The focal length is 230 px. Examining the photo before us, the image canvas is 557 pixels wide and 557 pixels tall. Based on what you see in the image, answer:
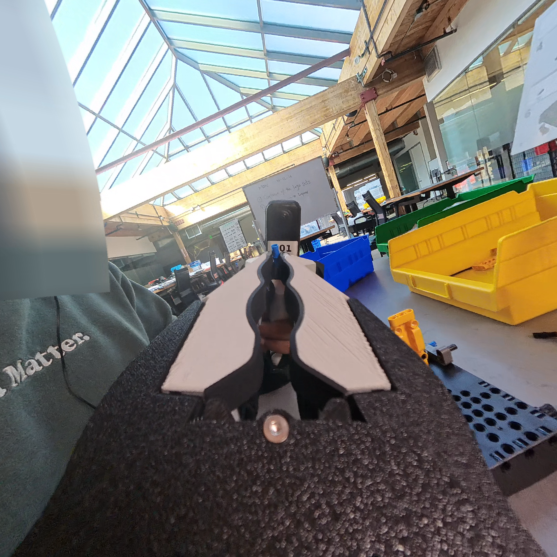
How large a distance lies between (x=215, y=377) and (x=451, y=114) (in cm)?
686.3

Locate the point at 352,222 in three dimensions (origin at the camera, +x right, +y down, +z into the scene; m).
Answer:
(0.827, -0.630, 2.608)

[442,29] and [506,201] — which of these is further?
[442,29]

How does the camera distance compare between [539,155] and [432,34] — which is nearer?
[539,155]

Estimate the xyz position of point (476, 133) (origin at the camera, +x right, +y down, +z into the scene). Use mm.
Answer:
(3789, -2771, 4478)

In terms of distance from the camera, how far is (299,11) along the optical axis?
400.9 cm

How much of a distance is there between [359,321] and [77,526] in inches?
3.26

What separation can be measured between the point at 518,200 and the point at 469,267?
152 mm

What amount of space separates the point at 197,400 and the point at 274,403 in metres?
0.25

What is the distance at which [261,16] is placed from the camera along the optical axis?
4.09m

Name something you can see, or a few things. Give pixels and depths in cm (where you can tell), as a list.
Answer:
- blue plastic bin (343, 265): 57.3 cm
- black perforated plate (494, 422): 14.8 cm
- green plastic bin (452, 211)

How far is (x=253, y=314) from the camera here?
94 millimetres

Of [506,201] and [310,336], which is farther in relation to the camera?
[506,201]

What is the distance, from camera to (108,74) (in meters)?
4.11

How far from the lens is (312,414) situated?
0.762 feet

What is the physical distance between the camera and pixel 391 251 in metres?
0.43

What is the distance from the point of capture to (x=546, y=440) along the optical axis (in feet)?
0.43

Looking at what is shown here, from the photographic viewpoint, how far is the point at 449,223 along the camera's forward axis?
0.43 metres
